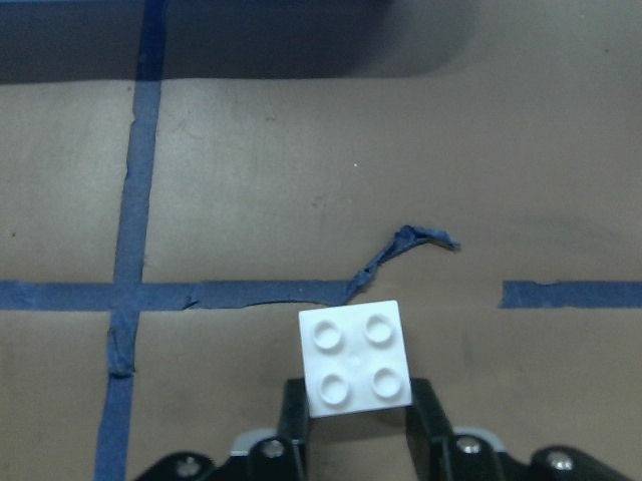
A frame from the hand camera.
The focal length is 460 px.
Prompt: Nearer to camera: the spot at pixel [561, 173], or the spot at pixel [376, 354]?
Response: the spot at pixel [376, 354]

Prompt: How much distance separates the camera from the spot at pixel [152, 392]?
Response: 15.7 cm

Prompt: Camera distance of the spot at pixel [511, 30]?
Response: 20.1 cm

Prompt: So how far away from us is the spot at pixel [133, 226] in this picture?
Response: 17.2 cm

